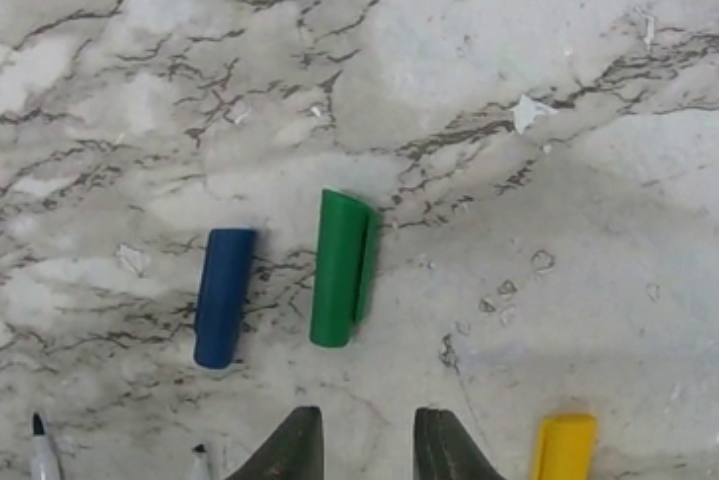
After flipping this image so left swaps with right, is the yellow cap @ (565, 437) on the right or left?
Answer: Left.
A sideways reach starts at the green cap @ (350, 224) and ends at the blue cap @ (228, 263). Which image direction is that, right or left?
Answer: Left.
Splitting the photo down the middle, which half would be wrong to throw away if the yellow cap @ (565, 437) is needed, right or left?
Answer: Right.
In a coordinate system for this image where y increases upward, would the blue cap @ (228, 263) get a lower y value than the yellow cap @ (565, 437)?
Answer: No.
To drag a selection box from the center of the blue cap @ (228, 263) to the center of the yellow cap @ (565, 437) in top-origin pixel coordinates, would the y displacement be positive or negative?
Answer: Positive.
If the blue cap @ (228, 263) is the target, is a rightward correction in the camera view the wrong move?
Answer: Yes.
